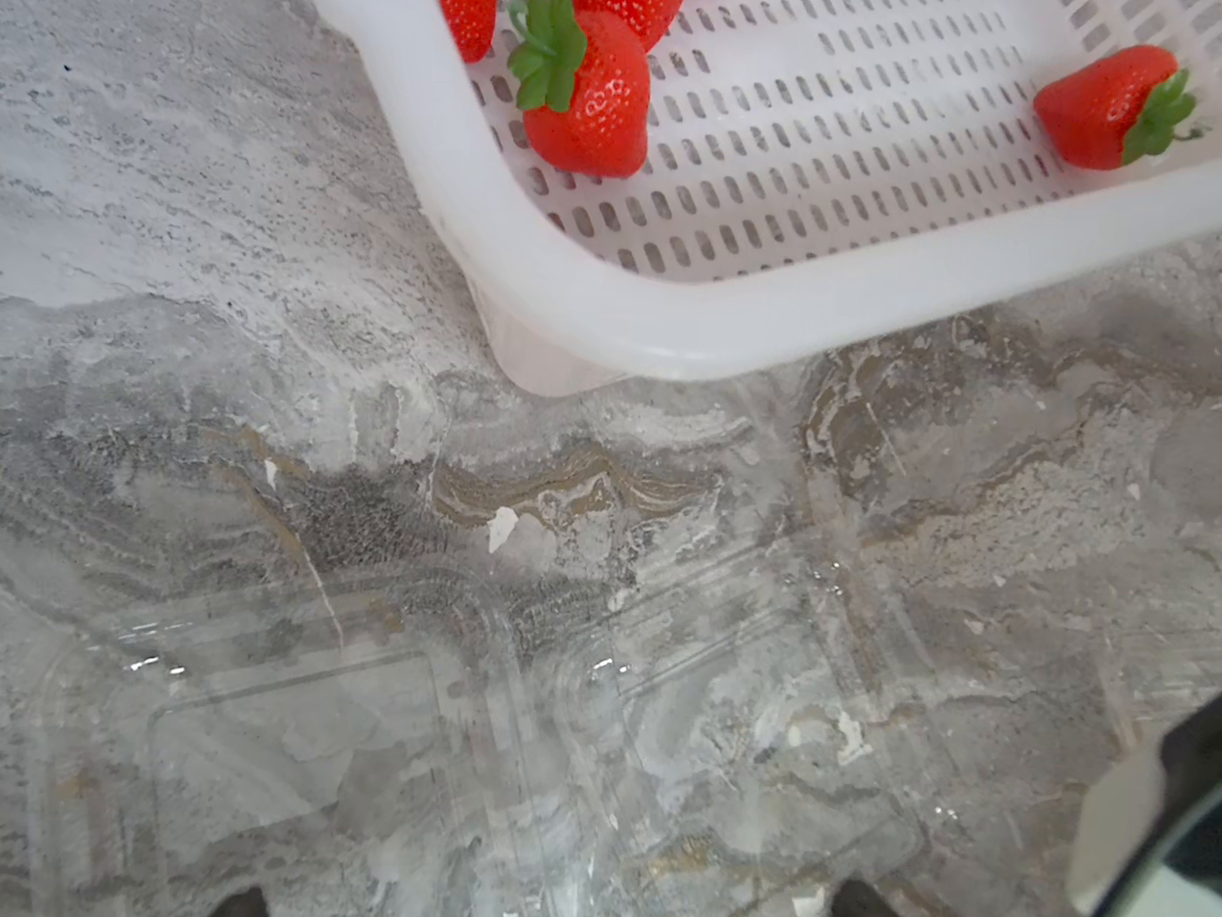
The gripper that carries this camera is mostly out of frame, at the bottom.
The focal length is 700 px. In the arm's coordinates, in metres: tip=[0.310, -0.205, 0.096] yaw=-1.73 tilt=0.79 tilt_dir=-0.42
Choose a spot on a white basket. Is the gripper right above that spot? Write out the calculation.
White basket: at (852, 195)
Going straight down, the gripper lands at: (463, 838)
Offset right in the image ≈ 0.127 m
Offset up in the image ≈ 0.191 m
Image right, in the arm's axes = (cos(yaw), sin(yaw)) = (cos(-1.73), sin(-1.73)) = (-0.159, -0.987)
Image up, in the arm's axes = (-sin(yaw), cos(yaw)) = (0.987, -0.159)
Move = offset right × image right + offset up × image up = 0.127 × (-0.159, -0.987) + 0.191 × (0.987, -0.159) = (0.168, -0.156) m
Goal = tip + move = (0.310, -0.205) + (0.168, -0.156) = (0.478, -0.361) m
Length of the move = √(0.168² + (-0.156)²) = 0.229 m
Lined up (within 0.02 m)? 0.229 ≥ 0.02, so no
